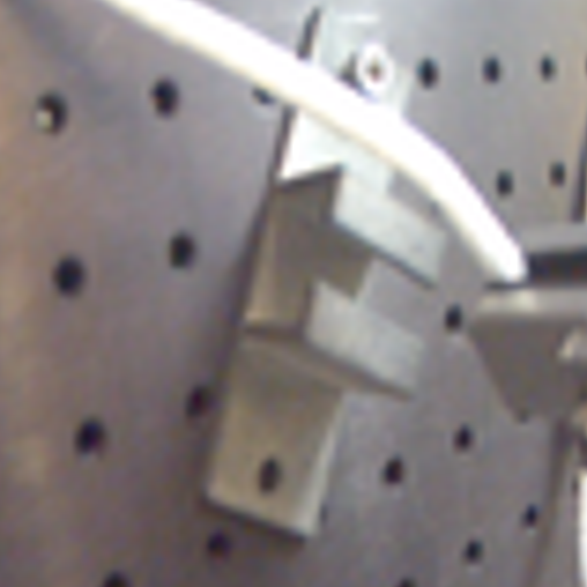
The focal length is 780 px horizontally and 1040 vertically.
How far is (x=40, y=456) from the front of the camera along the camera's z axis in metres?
0.147

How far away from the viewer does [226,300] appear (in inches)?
6.63

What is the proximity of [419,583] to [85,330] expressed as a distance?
10.0cm

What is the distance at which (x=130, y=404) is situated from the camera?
0.157 m

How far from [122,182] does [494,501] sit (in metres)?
0.122

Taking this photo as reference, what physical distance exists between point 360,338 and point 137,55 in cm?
6.3

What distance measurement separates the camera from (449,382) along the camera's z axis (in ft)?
0.662

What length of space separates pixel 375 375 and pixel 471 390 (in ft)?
0.194

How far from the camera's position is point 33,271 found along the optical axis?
0.146m

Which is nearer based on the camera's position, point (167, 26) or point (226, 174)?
point (167, 26)

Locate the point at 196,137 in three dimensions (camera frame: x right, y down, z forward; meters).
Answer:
(-0.021, -0.025, 0.165)

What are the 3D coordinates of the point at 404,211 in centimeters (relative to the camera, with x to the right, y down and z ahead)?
(2.3, -1.3, 16.1)

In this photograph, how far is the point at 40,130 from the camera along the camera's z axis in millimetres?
147

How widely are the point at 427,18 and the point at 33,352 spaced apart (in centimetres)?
11.8

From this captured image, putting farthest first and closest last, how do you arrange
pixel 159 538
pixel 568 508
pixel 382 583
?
1. pixel 568 508
2. pixel 382 583
3. pixel 159 538

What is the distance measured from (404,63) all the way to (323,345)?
0.234ft

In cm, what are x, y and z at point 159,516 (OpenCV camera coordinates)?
(-2.8, 3.5, 16.0)

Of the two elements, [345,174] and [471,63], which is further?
[471,63]

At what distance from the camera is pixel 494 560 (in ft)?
0.692

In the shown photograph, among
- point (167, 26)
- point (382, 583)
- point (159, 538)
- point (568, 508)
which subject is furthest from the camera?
point (568, 508)

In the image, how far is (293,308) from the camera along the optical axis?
0.171 m

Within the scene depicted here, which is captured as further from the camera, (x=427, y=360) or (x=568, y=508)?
(x=568, y=508)

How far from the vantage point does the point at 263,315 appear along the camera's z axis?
0.549ft
